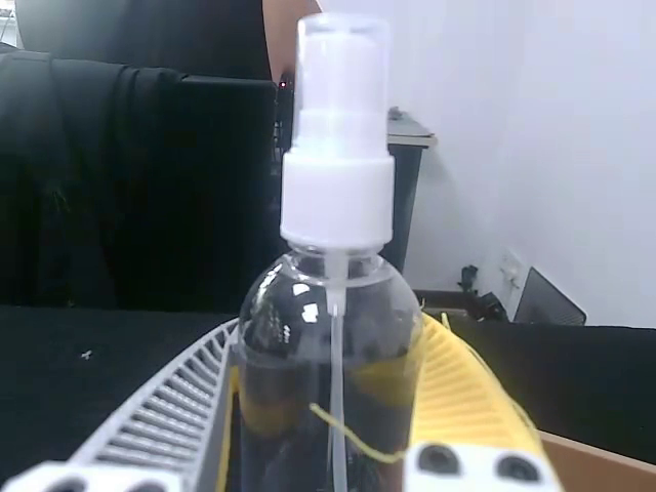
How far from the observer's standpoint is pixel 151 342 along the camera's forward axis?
13.45 inches

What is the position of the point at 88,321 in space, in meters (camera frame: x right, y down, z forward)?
(-0.176, 0.063, 0.363)

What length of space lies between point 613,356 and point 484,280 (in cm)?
153.7

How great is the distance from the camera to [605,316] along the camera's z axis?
1146mm

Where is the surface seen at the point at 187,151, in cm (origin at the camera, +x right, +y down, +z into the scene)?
(-15.1, -10.4, 54.8)

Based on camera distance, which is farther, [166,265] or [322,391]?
[166,265]

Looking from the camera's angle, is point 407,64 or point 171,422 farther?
point 407,64

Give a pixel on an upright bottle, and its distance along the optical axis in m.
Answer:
(328, 337), 0.094 m

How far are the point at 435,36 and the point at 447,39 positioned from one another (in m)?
0.044

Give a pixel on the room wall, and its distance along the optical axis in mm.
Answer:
(573, 154), 1282 mm

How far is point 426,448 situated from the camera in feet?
0.249

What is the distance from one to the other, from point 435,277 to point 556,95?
80.0 centimetres

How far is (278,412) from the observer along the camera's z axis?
9.8cm

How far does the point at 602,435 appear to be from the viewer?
29.8cm

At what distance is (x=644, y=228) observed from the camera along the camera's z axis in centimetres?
102.3

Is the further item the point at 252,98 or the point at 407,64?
the point at 407,64

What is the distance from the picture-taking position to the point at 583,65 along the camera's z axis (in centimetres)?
123.9

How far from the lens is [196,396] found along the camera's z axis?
0.093 metres

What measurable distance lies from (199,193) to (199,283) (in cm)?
12.8
